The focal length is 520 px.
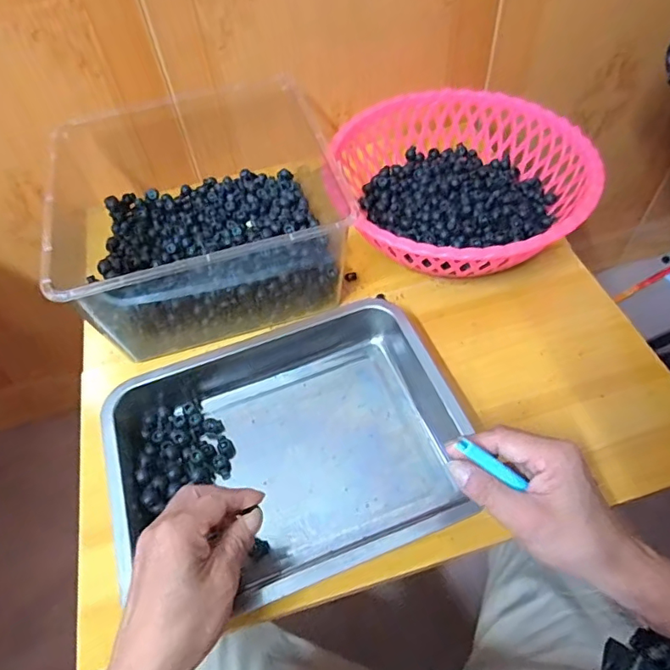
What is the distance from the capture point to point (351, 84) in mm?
723

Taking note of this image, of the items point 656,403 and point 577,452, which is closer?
point 577,452

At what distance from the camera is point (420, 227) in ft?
1.980

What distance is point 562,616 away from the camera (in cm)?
50.3

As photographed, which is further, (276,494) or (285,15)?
(285,15)

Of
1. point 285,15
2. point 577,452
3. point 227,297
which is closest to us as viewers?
point 577,452

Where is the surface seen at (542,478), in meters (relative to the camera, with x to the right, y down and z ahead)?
(0.137, 0.095, 0.343)

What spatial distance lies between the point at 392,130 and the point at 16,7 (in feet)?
1.465

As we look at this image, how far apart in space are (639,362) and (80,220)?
29.24 inches

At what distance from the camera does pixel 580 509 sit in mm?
332

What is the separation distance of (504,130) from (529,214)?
14.4cm

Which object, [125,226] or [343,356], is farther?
[125,226]

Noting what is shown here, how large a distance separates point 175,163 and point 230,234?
0.174m

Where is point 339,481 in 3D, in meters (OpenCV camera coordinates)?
(0.004, 0.136, 0.484)

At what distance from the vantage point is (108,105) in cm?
65.6

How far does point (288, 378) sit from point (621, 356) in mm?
347

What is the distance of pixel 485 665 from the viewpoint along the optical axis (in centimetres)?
53.4

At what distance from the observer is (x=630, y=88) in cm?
86.1

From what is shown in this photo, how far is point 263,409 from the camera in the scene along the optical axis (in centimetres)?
53.7

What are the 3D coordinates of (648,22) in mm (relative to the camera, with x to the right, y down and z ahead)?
(500, -499, 828)

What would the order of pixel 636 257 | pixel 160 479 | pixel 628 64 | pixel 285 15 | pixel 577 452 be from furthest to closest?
1. pixel 636 257
2. pixel 628 64
3. pixel 285 15
4. pixel 160 479
5. pixel 577 452

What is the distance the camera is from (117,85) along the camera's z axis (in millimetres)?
639

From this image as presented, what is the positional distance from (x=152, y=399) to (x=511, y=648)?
1.437 ft
